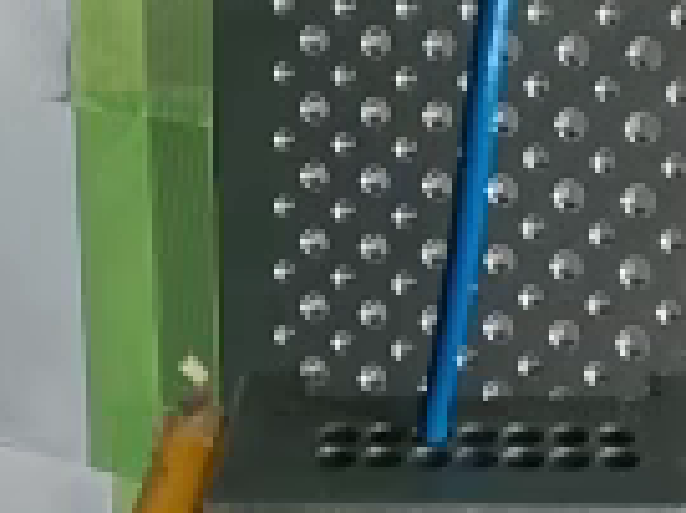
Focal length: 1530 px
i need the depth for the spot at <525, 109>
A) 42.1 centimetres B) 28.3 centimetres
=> A
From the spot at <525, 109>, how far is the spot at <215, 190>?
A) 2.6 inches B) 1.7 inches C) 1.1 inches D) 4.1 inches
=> D
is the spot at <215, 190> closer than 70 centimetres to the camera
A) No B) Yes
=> B
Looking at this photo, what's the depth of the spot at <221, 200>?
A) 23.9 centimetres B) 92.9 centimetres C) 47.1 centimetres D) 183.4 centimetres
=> C
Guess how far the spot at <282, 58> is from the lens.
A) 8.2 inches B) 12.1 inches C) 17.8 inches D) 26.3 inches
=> C
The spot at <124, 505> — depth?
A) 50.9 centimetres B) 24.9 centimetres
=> A
